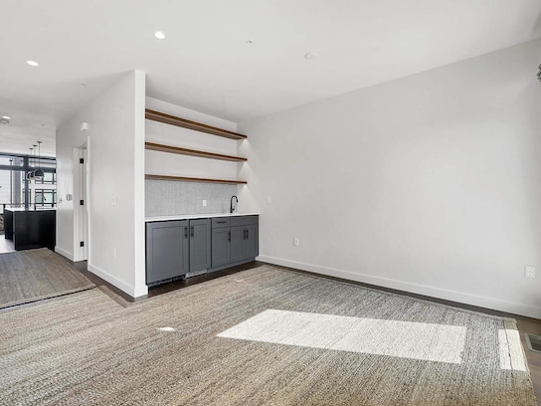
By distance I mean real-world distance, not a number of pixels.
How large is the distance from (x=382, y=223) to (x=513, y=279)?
1.35 m

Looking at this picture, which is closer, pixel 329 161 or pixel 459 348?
pixel 459 348

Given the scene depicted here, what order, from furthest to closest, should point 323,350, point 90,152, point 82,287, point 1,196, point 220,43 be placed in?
1. point 1,196
2. point 90,152
3. point 82,287
4. point 220,43
5. point 323,350

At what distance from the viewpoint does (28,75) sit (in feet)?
10.6

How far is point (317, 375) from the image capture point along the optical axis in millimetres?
1811

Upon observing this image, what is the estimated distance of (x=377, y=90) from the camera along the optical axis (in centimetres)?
373

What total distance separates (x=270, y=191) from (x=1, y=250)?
5862 millimetres

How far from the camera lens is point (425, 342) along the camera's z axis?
2.27 meters

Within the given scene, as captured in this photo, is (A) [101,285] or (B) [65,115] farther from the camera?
(B) [65,115]

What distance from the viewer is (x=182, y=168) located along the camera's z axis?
4.58 metres

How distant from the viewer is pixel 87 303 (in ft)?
9.63

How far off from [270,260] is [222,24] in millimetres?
3568

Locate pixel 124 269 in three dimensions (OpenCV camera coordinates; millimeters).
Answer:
(-1777, 805, 3350)

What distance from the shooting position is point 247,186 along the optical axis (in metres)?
5.31

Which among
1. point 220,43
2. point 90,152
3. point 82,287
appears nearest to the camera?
point 220,43

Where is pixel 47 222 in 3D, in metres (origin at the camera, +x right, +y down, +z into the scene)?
(-5.18, 0.45, 6.31)

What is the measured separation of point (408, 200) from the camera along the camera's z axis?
3.50 meters

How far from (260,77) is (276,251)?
9.02 feet

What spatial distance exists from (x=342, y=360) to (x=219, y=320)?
3.73ft

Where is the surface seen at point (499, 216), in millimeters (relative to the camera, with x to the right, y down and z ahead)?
(2285, 135, 2922)

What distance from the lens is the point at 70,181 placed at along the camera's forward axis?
4950mm

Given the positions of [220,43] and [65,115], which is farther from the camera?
[65,115]

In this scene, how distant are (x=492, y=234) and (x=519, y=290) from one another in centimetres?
56
